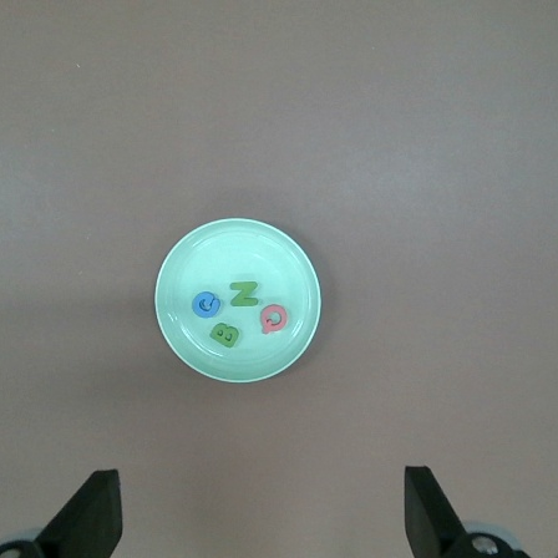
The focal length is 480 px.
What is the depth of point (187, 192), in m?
0.581
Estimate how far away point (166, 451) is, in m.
0.633
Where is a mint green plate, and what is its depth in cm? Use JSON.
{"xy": [245, 336], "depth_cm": 60.4}
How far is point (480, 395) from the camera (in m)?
0.611
